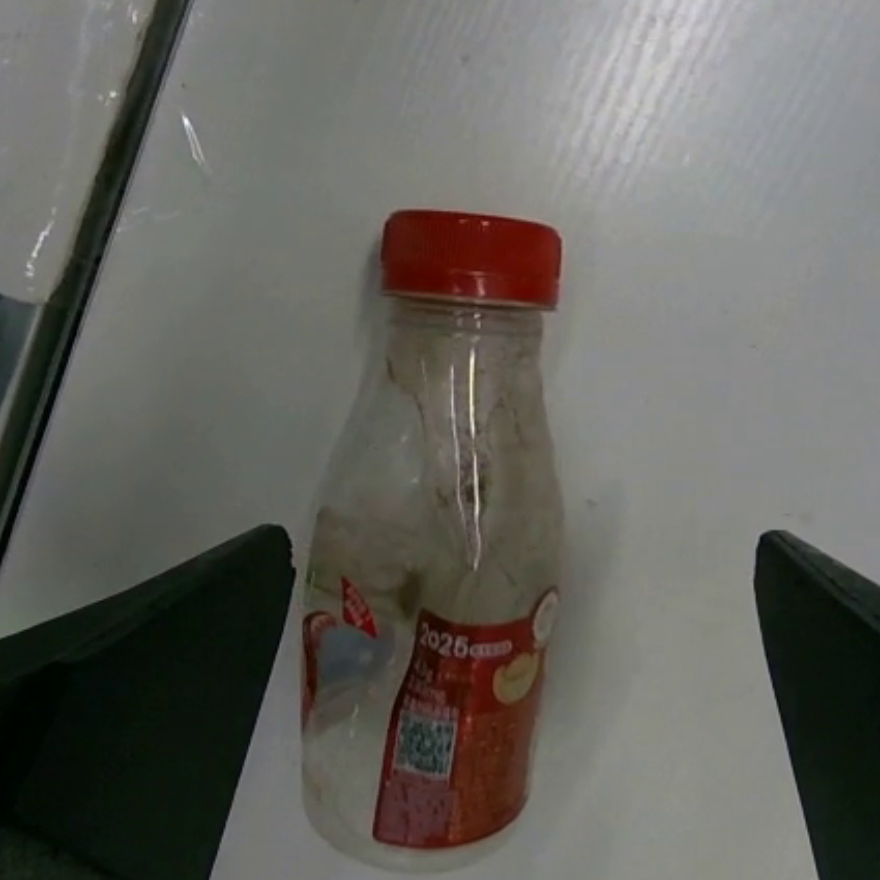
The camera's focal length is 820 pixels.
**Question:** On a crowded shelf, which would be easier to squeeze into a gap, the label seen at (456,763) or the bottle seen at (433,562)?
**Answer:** The label

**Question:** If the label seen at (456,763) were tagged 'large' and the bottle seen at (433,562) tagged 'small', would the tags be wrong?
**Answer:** Yes

